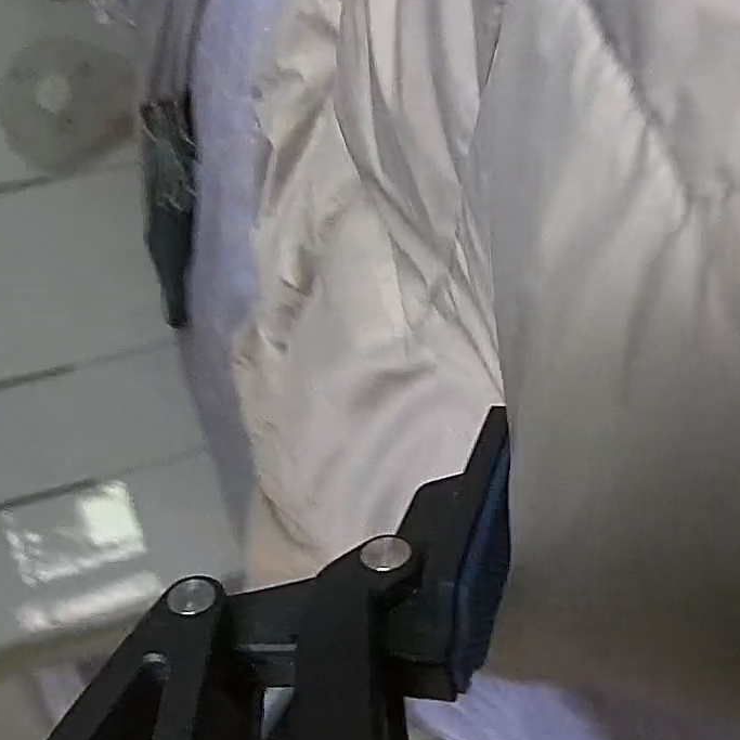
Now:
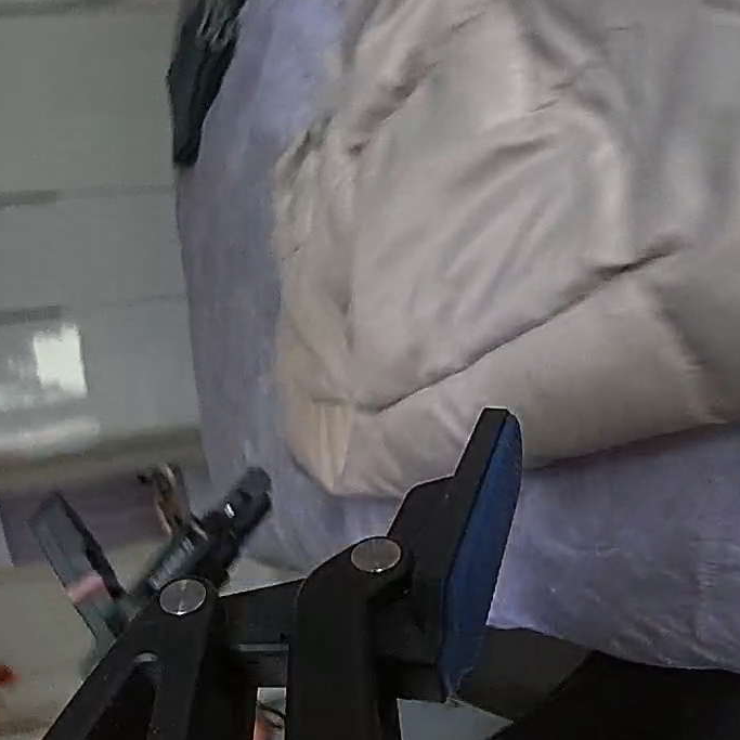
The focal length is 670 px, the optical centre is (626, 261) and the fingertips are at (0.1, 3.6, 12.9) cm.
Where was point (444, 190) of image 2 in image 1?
[347, 412]
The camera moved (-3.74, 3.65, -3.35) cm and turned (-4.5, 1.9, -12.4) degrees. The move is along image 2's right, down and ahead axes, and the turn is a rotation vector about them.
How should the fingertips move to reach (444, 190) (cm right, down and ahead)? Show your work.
In image 1: (347, 412)
Lens distortion: too large to triangulate
Depth ≈ 23.2 cm
Right of the camera ≈ -6.5 cm
Down from the camera ≈ -2.6 cm
Offset = (right, down, depth) − fingertips = (-6.5, -2.6, 23.2) − (0.1, 3.6, 12.9) = (-6.6, -6.2, 10.3) cm
Between the fingers? no
